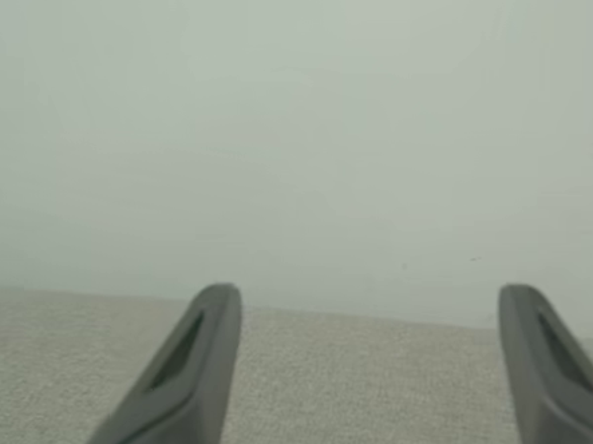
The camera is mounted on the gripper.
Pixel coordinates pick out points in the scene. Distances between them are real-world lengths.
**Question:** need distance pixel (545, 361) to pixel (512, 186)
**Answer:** 22.1 in

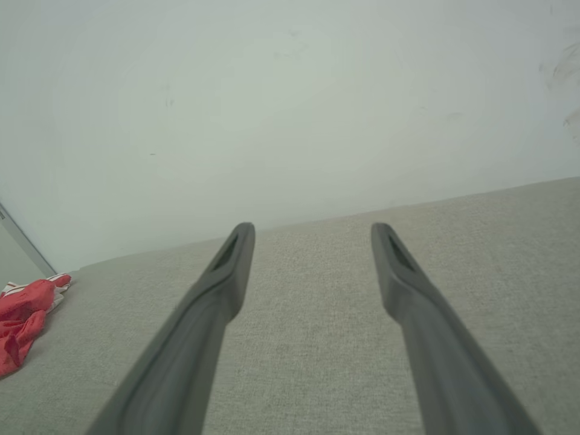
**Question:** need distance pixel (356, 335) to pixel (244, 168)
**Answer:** 19.9 in

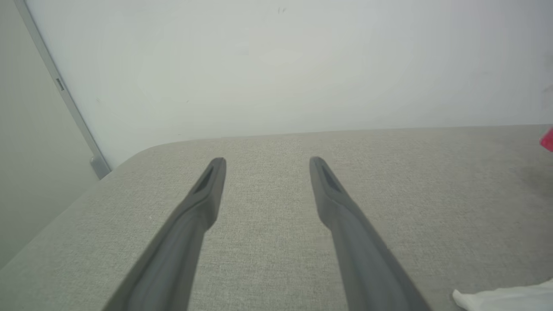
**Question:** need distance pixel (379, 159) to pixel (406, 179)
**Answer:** 2.3 in

